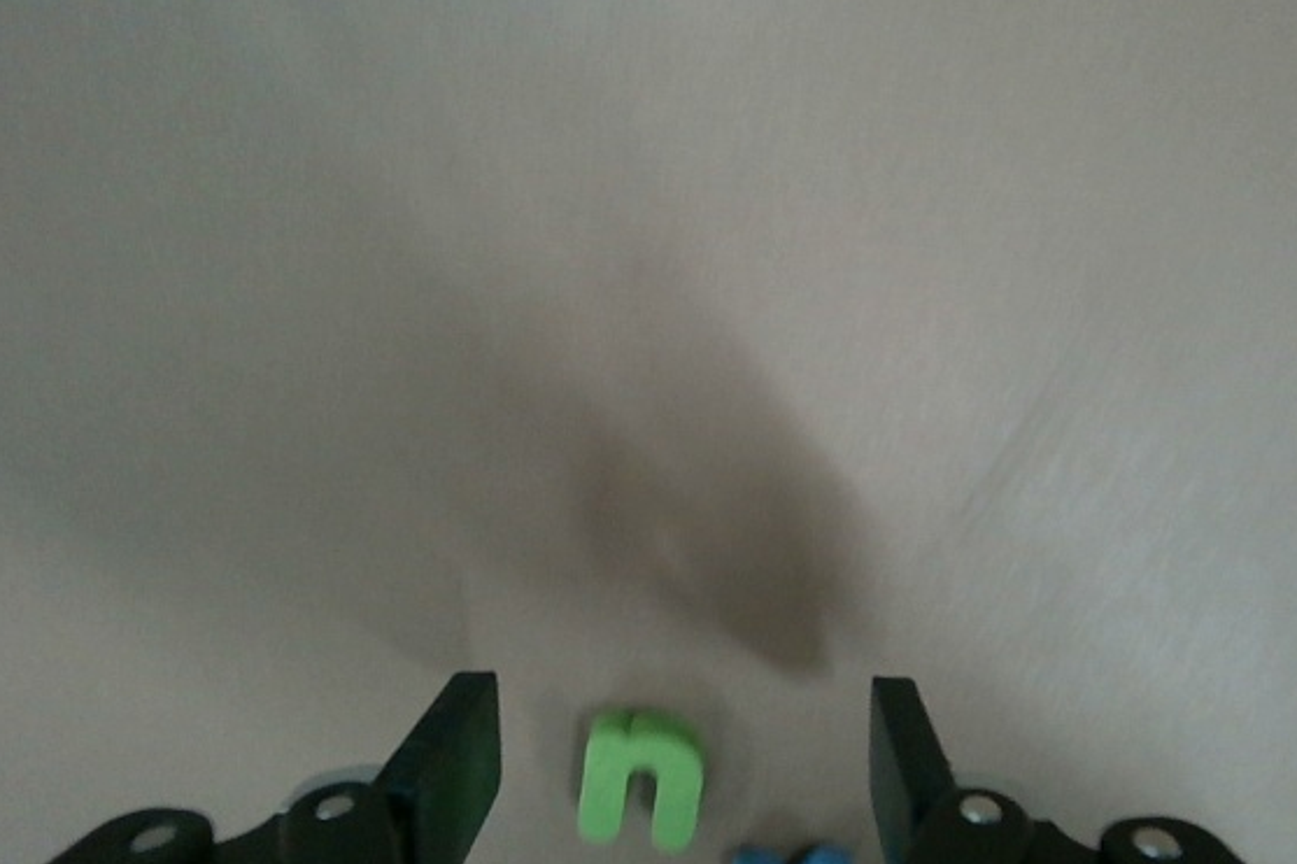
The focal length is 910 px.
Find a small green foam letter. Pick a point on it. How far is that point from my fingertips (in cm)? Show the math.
Where the fingertips would meet: pixel (682, 749), depth ~ 16.4 cm
Small green foam letter: pixel (655, 746), depth ~ 17.3 cm
Forward = object depth - fingertip depth = 17.3 - 16.4 = 0.9 cm
Right of the fingertips ~ -0.6 cm
Down from the fingertips ~ 0.3 cm
Straight-line distance = sqrt(forward**2 + right**2 + down**2) = sqrt(0.9**2 + (-0.6)**2 + 0.3**2) = 1.1 cm
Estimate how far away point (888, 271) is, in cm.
16.5
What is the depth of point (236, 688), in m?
0.175
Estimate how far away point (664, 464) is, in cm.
17.0
